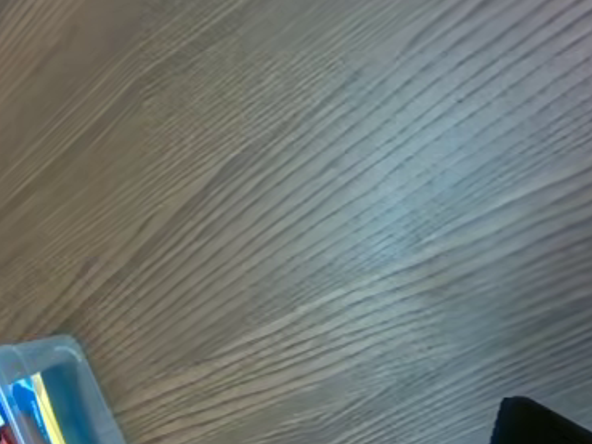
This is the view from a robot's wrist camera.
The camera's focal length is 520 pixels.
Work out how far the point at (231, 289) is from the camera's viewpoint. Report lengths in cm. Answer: 38.9 centimetres
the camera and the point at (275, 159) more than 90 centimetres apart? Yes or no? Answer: no
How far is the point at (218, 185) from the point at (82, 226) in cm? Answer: 13.7 centimetres
